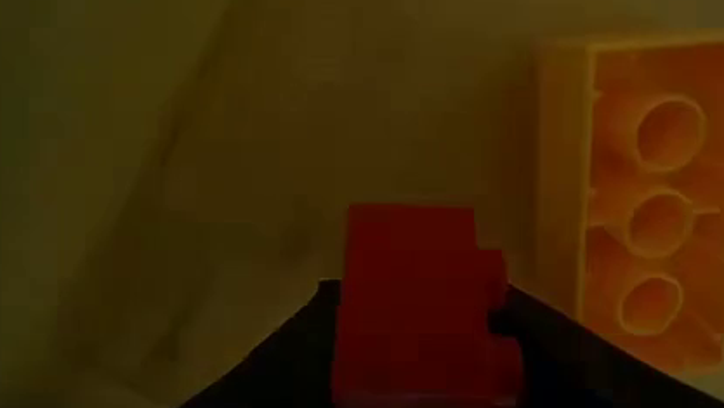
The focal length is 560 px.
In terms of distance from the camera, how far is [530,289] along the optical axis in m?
0.122

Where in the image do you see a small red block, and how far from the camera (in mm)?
(415, 297), 79 mm

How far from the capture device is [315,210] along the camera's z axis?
11.1 cm

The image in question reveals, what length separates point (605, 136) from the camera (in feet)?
0.306

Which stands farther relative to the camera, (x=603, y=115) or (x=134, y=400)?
(x=134, y=400)

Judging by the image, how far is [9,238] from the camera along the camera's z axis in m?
0.106

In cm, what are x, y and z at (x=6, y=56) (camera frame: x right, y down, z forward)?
(-5.9, -2.5, 9.3)

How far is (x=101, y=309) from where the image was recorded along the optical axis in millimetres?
113

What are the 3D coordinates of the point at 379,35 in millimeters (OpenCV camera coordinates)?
(3, -31, 102)

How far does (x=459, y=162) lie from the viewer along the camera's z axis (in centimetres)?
11.1

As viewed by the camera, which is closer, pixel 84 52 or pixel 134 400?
pixel 84 52

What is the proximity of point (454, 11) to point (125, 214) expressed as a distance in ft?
0.237

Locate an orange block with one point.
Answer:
(658, 219)

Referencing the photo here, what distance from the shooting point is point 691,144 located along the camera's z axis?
0.301ft

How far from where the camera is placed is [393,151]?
109mm

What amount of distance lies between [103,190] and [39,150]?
0.042 ft

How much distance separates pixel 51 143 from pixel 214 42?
35 mm
